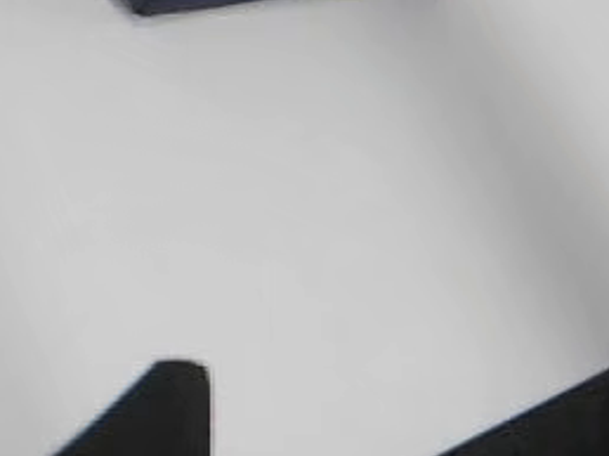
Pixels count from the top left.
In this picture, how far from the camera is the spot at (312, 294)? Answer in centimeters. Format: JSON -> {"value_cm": 40.6}
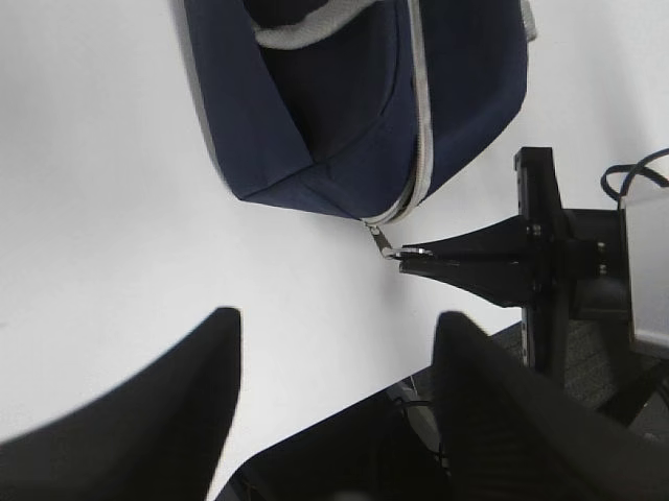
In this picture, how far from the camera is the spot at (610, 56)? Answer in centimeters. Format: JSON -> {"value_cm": 56.3}
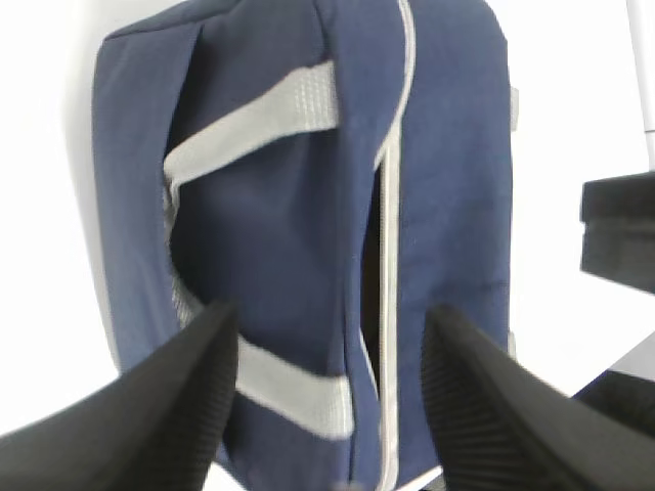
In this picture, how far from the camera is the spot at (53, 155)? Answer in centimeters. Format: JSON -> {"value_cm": 32.0}
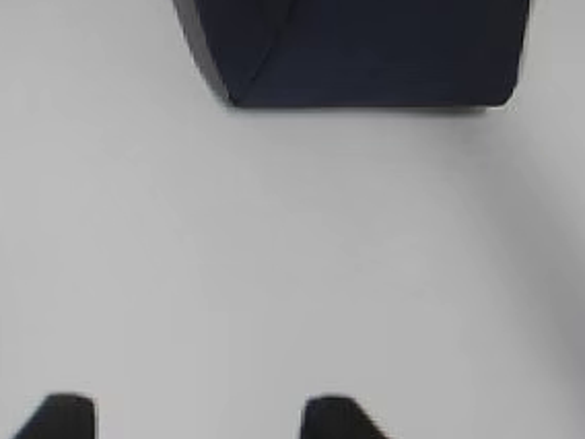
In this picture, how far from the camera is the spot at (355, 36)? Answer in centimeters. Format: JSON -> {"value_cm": 42.9}
